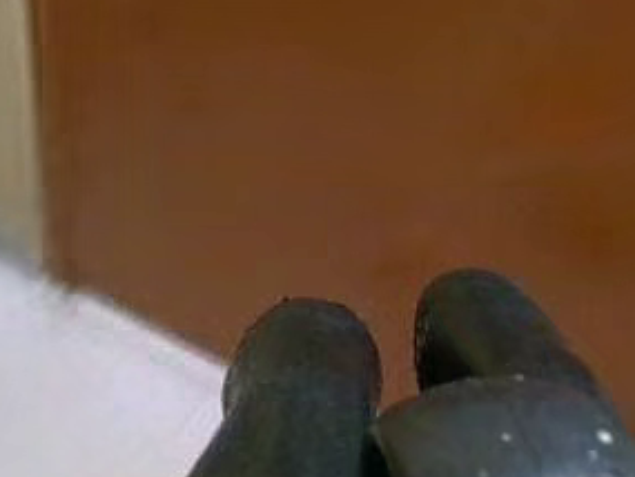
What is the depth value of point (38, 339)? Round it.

approx. 111 cm

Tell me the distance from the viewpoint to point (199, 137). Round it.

approx. 94 cm

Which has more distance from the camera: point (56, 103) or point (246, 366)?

point (56, 103)

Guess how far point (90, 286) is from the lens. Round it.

approx. 117 cm

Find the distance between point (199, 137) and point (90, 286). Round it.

approx. 33 cm

